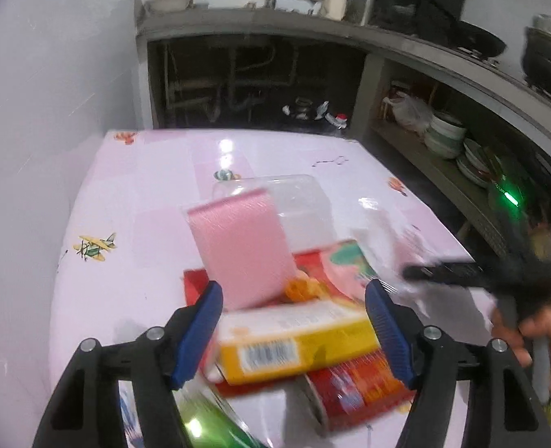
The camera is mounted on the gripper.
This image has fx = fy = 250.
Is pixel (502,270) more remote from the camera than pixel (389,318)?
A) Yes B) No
A
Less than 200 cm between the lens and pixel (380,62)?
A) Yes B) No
A
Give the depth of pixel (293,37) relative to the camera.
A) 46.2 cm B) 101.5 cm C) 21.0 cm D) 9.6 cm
B
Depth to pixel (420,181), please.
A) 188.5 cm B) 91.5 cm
B
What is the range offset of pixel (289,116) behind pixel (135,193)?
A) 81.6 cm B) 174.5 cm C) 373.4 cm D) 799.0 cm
A
